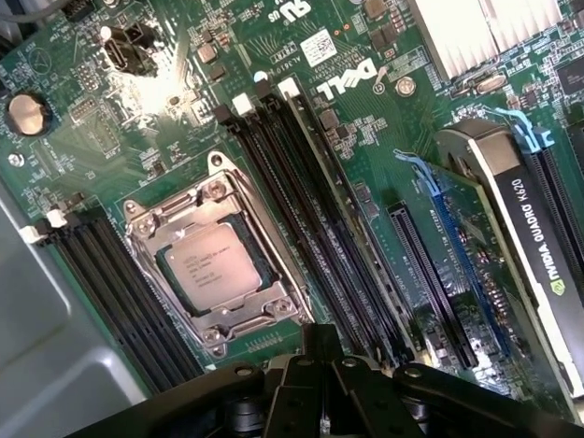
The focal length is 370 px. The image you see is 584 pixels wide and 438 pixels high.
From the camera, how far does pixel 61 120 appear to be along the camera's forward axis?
190 millimetres

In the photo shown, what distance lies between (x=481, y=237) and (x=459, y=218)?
24mm

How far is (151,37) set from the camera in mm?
170

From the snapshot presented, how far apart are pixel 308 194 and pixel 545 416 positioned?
0.396ft

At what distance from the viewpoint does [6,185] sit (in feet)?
0.672

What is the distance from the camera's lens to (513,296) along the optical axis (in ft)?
0.371

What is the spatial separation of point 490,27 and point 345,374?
13.9 cm

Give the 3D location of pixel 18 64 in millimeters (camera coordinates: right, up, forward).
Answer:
(-140, 79, 186)

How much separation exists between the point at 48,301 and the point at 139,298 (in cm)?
4.9

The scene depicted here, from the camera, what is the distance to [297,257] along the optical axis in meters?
0.188

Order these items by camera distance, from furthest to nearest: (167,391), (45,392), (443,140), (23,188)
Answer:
1. (23,188)
2. (45,392)
3. (443,140)
4. (167,391)

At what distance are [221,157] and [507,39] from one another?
0.131m

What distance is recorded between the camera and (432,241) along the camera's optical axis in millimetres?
178

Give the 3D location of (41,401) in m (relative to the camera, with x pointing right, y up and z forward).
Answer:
(-0.123, -0.090, 0.178)

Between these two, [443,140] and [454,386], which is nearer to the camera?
[454,386]

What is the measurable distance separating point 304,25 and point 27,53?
0.462 feet

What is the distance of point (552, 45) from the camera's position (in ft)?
0.487

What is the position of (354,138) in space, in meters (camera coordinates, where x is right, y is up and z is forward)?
(0.029, 0.037, 0.170)

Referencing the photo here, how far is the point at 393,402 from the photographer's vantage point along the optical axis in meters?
0.084

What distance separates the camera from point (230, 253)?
0.609ft

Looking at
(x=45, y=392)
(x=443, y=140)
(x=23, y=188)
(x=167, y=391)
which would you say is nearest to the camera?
(x=167, y=391)

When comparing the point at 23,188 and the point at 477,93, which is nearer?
the point at 477,93

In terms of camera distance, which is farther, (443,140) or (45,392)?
(45,392)
